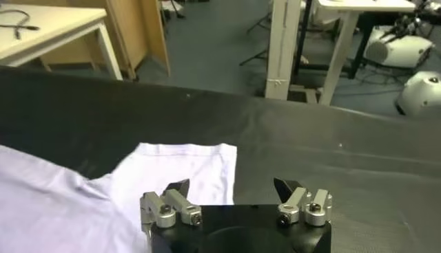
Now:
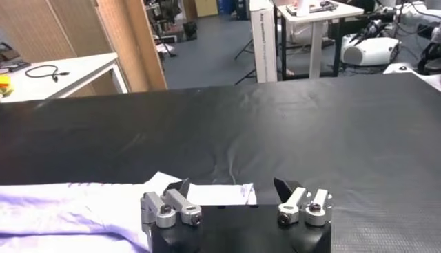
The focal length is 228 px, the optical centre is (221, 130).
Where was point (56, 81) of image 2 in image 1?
[17, 37]
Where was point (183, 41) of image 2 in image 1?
[194, 2]
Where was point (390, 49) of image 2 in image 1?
[420, 51]
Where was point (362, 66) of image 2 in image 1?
[385, 66]
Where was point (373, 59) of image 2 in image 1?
[399, 60]
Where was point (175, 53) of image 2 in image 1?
[183, 14]
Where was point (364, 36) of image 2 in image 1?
[399, 33]
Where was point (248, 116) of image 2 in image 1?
[246, 162]
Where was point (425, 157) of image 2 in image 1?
out of view
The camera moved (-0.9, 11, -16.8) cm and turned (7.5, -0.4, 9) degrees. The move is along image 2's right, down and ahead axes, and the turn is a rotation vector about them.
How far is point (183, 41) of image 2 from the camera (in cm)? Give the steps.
Same point in image 1: (194, 2)
Lens distortion: small
Corrected for the turn = (194, 2) rotated by (-7.5, 0.4, -9) degrees = (181, 44)
Shift in y = 44 - 41 = 3 px, too small to triangulate
Estimated depth ≈ 489.5 cm
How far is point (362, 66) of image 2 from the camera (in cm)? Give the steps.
Same point in image 1: (385, 66)
Lens distortion: small
Corrected for the turn = (385, 66) rotated by (-7.5, 0.4, -9) degrees = (372, 73)
Shift in x = 372 - 362 = 10 px
Pixels from centre = 372 - 221 = 151 px
Depth = (focal length * move right - pixels from centre * move ahead) / shift = (228 * (-0.9) - 151 * (-16.8)) / 10 = (-205.2 - (-2536.8)) / 10 = 2331.6 / 10 = 233.2 cm
